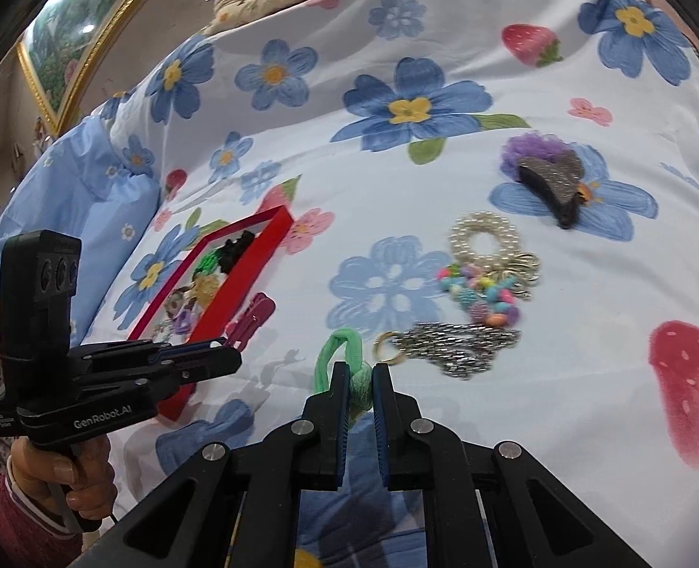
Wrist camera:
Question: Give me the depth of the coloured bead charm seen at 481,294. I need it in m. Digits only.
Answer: 0.180

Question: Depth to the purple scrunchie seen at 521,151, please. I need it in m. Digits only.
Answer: 0.237

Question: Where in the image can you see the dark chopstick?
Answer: Dark chopstick not visible.

